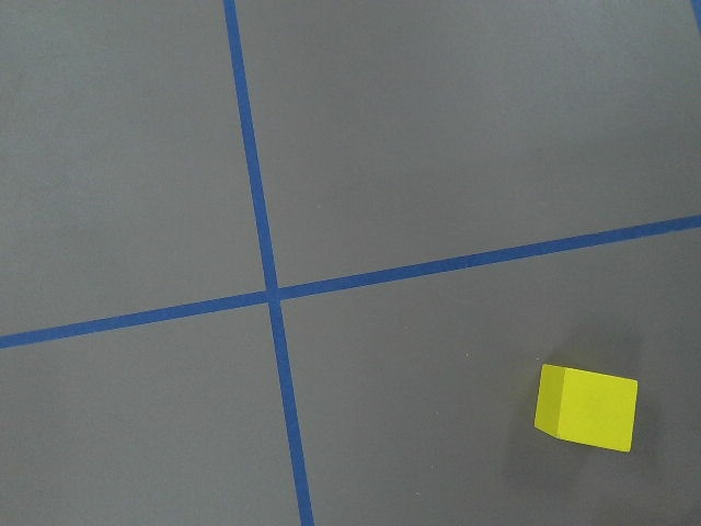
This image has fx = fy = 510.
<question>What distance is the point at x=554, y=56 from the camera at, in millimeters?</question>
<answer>436 mm.</answer>
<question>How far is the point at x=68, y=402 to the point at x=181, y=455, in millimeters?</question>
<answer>103 mm.</answer>
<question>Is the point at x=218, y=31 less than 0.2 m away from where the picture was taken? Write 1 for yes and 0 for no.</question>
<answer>0</answer>
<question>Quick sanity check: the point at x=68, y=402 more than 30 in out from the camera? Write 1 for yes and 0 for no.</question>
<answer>0</answer>
